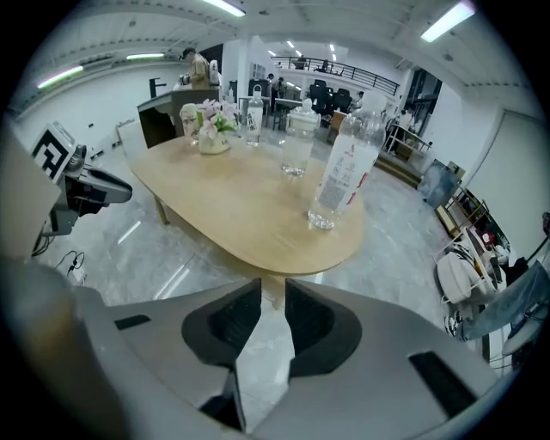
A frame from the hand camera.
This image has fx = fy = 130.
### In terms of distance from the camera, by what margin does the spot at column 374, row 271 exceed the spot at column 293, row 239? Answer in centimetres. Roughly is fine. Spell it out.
forty-three centimetres

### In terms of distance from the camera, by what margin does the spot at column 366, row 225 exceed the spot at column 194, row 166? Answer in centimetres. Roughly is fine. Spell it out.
fifty-seven centimetres

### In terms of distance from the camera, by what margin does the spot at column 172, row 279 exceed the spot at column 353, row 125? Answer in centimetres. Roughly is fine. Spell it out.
thirty-seven centimetres

